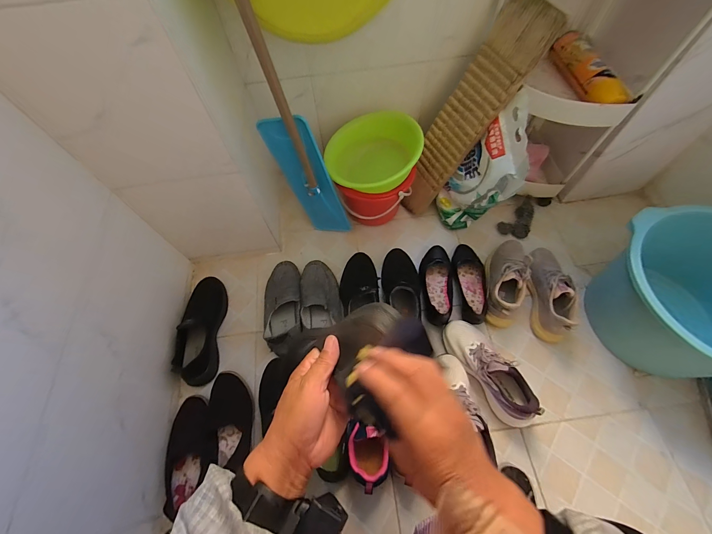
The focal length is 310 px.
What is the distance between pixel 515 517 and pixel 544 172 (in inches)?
36.84

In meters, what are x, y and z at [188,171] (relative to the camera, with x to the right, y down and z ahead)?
(-0.339, -0.195, 0.624)

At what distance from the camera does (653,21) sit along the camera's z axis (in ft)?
2.027

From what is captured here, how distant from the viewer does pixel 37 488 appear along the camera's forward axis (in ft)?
1.357

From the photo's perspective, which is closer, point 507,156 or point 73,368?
point 73,368

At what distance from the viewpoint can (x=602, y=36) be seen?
0.707 m

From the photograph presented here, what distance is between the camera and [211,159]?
60.6 centimetres

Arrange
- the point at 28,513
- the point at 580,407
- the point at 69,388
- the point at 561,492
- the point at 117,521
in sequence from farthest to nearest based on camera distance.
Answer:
the point at 580,407 > the point at 561,492 > the point at 117,521 > the point at 69,388 > the point at 28,513

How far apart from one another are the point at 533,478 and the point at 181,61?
98.7cm

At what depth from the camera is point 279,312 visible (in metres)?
0.787

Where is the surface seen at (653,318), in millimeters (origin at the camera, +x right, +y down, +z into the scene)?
(606, 105, 627)

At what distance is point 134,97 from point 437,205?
29.35 inches

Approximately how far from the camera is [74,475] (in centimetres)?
46.9

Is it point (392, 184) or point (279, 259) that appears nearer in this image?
point (392, 184)

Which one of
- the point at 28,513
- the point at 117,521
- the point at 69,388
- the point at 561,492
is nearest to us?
the point at 28,513

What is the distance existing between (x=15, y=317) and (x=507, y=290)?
3.029ft

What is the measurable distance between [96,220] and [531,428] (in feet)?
3.220

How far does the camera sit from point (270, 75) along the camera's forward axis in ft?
1.748

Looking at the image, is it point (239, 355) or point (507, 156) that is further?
point (239, 355)

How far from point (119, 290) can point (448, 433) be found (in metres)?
0.626

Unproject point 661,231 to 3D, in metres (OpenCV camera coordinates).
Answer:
(0.915, -0.106, 0.921)

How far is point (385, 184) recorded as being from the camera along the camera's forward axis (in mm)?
758

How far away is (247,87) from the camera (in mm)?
774
